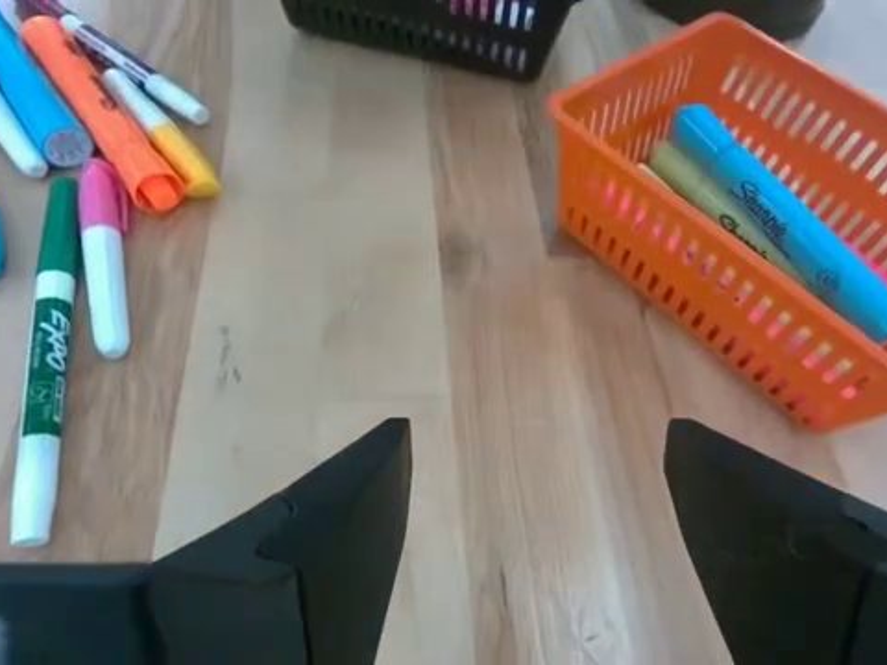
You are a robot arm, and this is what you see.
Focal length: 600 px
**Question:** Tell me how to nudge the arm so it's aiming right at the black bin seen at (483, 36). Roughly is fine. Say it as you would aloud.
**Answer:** Left: zero inches, then up: three inches

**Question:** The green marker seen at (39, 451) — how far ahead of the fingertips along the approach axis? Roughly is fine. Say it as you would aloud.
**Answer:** Two inches

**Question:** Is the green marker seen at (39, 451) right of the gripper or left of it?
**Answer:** Left

